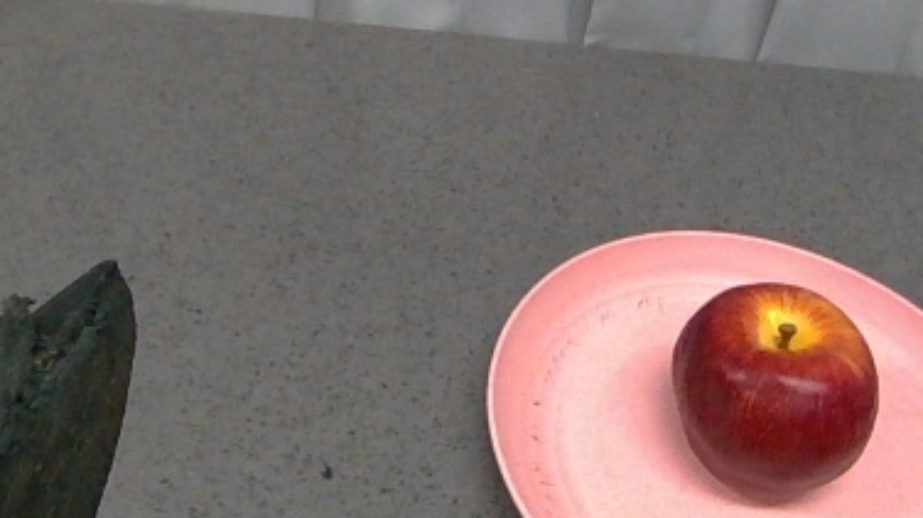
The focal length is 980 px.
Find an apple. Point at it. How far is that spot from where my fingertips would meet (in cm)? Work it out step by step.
Where the fingertips would meet: at (539, 293), depth ≈ 10.2 cm
Apple: at (772, 364), depth ≈ 36.9 cm
Forward = object depth - fingertip depth = 36.9 - 10.2 = 26.7 cm
Right of the fingertips ≈ 11.5 cm
Down from the fingertips ≈ 7.5 cm
Distance = √(forward² + right² + down²) = √(26.7² + 11.5² + 7.5²) = 30.0 cm
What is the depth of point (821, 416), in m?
0.359
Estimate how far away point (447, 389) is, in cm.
44.7
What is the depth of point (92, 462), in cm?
8.9
